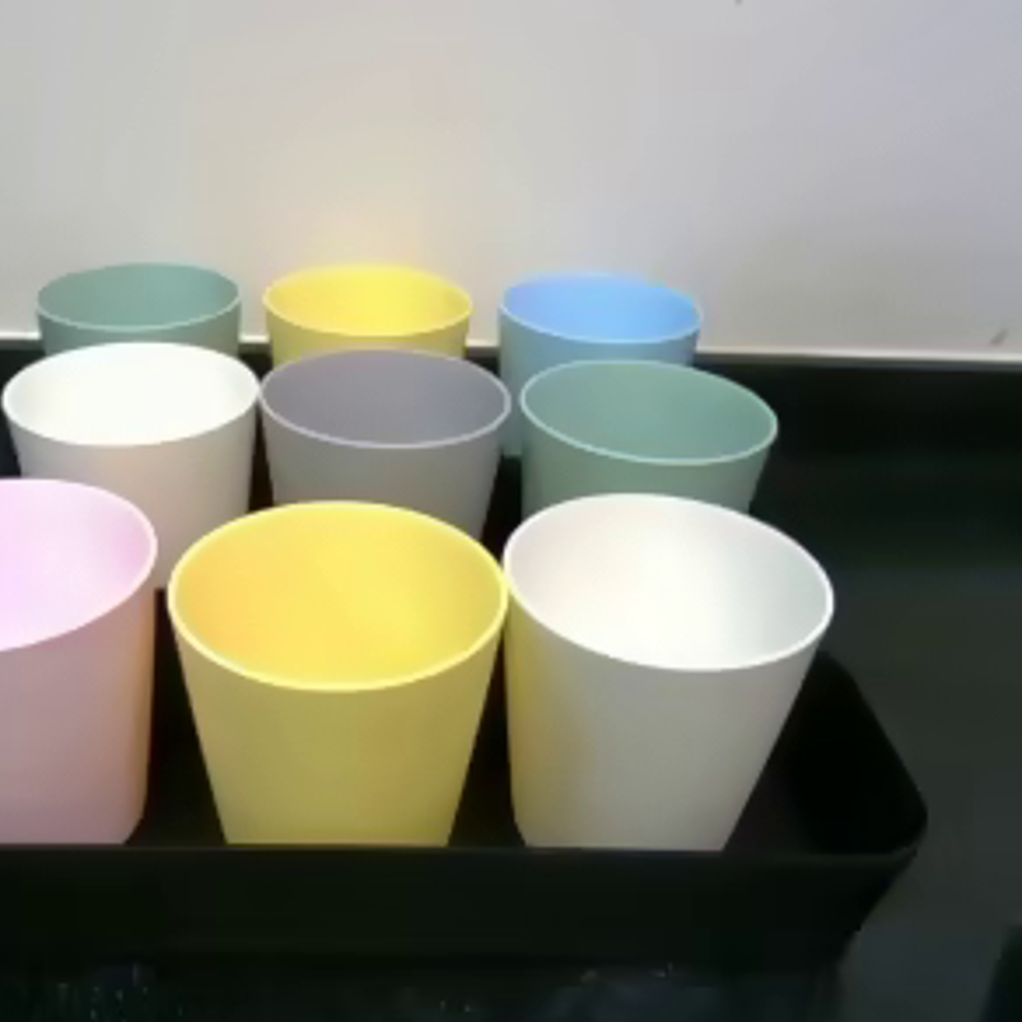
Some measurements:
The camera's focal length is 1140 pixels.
Operator: Not the length, the width: how wide is the yellow cup at 337,596 in metres? Just the number.
Robot: 0.065
Operator: Of the two, the white cup at 673,596 and the grey cup at 386,418, which one is farther back?
Robot: grey cup
Operator: From this vantage point, how far off is the yellow cup at 337,596 in metres? Just the number.
Robot: 0.293
